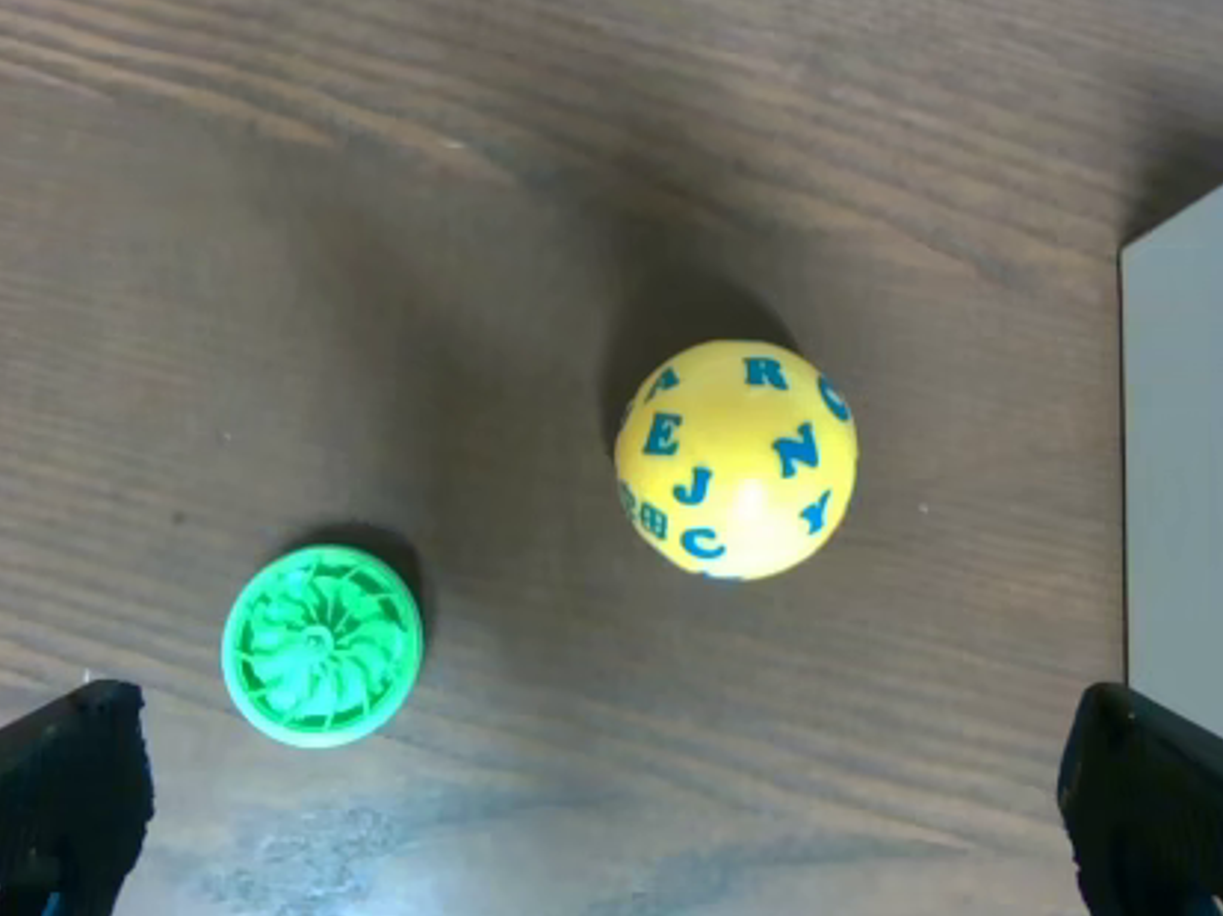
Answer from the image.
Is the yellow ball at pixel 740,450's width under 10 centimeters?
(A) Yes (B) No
(A) Yes
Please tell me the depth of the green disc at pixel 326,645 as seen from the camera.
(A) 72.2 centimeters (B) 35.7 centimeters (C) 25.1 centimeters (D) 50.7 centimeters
(C) 25.1 centimeters
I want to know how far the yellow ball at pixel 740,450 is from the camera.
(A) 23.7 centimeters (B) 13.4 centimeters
(A) 23.7 centimeters
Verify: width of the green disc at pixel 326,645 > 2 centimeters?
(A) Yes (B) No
(A) Yes
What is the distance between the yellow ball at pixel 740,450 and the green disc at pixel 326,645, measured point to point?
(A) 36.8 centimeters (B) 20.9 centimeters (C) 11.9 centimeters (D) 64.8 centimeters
(C) 11.9 centimeters
